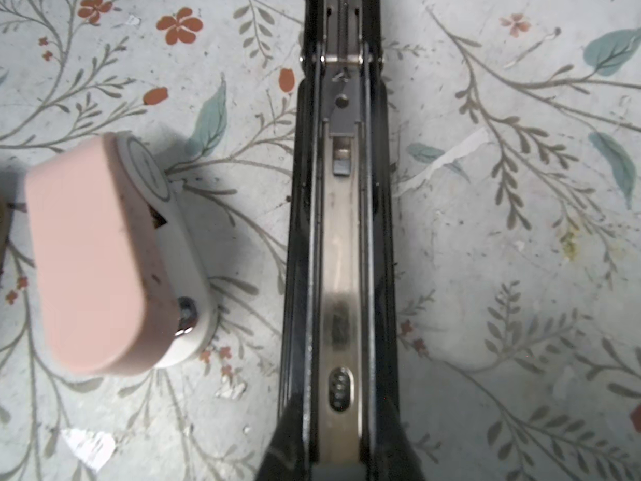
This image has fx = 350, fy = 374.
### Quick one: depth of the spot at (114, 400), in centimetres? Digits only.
11.6

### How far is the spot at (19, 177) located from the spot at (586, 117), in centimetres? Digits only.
20.7

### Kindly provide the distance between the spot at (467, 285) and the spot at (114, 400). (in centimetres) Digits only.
11.7

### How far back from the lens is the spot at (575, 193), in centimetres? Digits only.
11.7

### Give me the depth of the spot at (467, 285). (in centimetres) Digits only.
11.4

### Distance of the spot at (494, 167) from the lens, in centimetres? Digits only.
12.0

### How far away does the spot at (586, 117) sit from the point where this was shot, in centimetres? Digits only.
12.1

